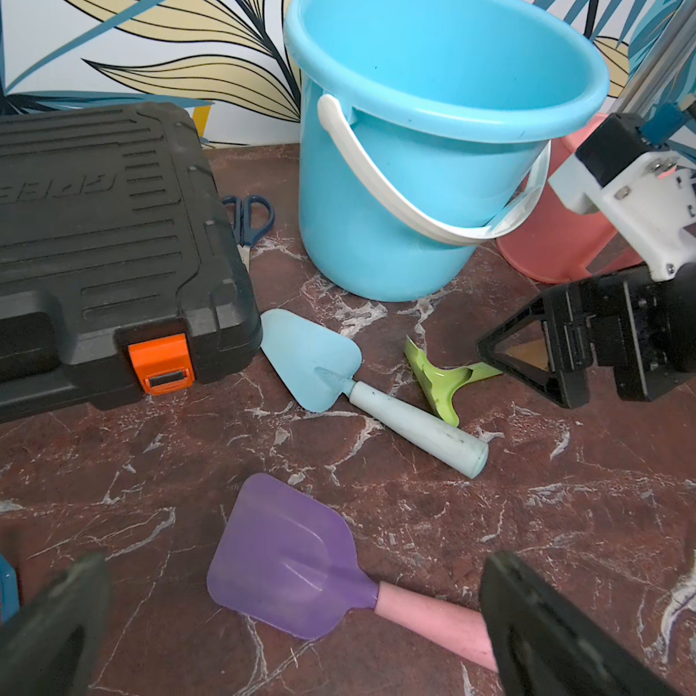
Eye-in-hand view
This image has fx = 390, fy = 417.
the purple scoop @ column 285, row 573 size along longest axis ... 3.9 inches
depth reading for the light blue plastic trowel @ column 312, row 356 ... 13.0 inches
